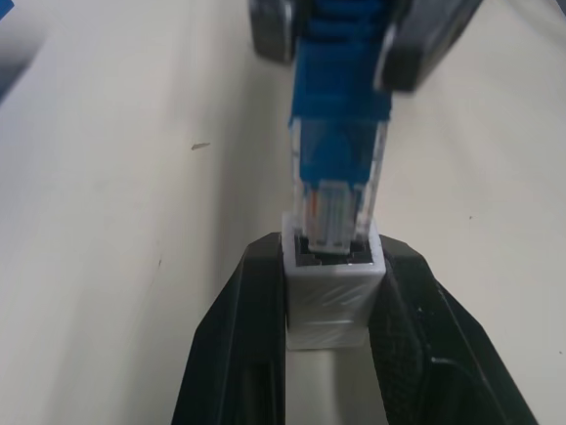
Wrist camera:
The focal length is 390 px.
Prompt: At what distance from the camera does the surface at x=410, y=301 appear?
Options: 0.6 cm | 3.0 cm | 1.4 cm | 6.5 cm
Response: 6.5 cm

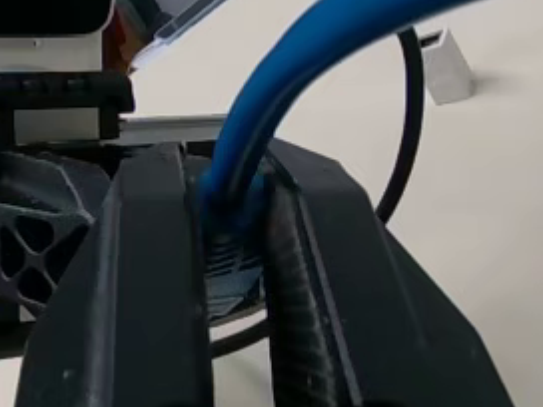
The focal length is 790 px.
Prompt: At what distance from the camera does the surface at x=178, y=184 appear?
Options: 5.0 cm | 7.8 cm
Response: 7.8 cm

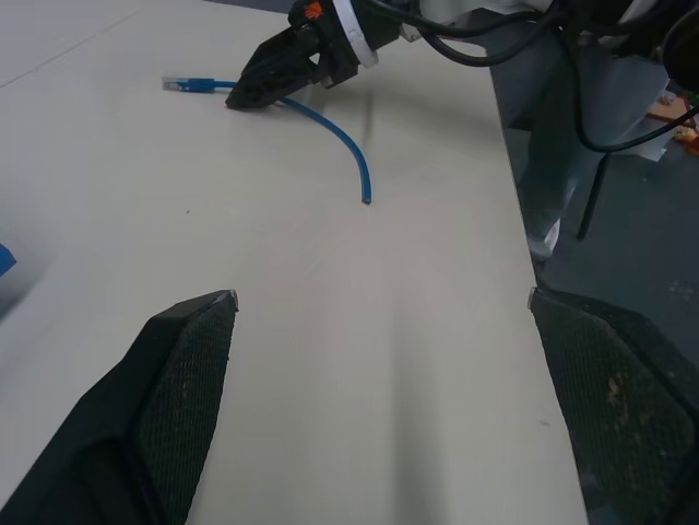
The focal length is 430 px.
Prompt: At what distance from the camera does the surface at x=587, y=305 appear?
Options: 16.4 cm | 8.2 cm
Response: 8.2 cm

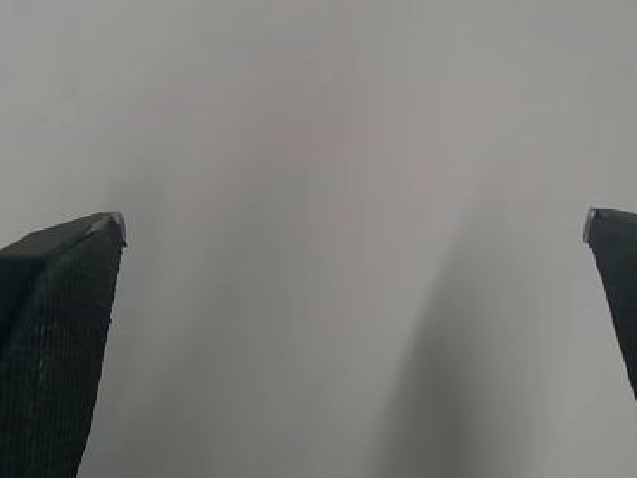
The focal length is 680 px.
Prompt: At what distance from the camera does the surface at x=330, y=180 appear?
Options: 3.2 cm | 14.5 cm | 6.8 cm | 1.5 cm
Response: 14.5 cm

